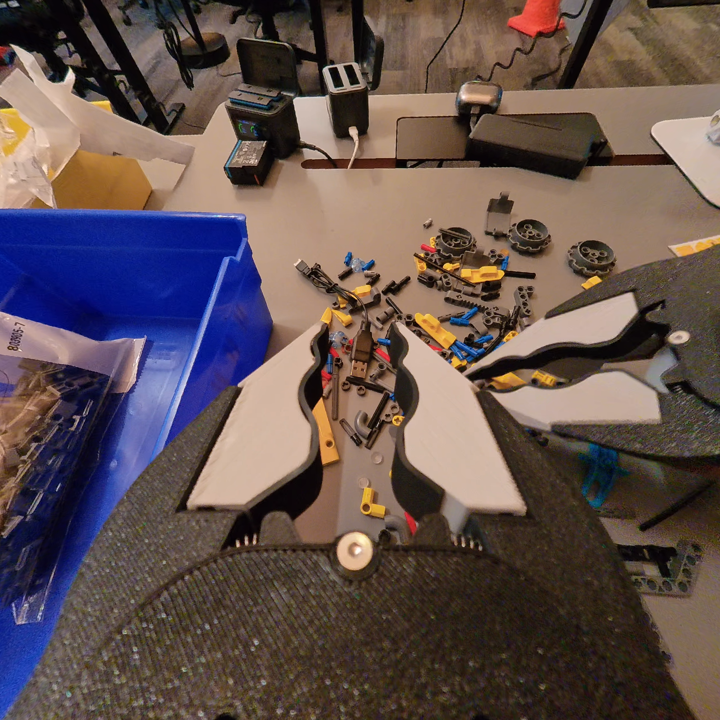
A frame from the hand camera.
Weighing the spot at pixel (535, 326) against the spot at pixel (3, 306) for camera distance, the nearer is the spot at pixel (535, 326).
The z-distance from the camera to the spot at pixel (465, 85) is 40 cm.
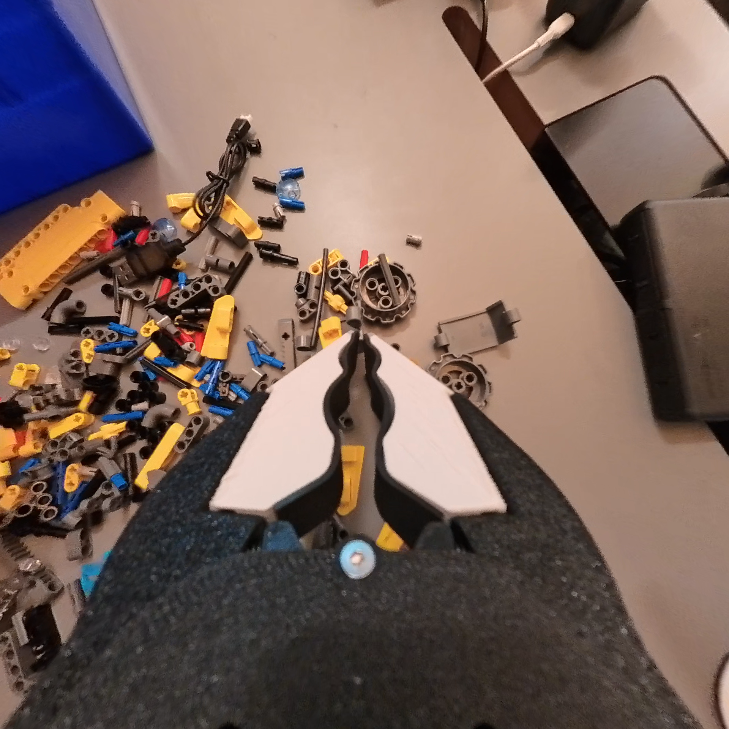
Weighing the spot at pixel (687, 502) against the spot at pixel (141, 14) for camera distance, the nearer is the spot at pixel (687, 502).
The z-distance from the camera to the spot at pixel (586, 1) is 20 cm.
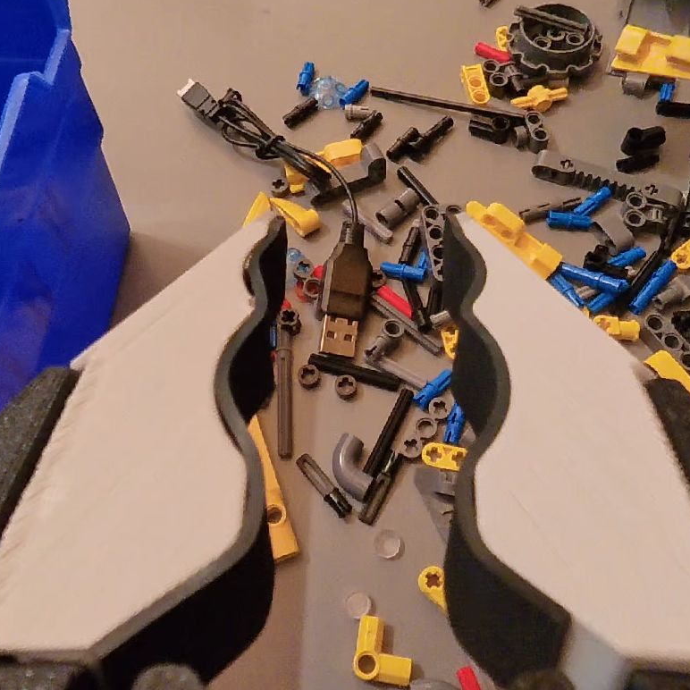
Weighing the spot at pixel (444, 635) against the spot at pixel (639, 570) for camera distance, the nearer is the spot at pixel (639, 570).
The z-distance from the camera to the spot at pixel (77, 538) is 7 cm.
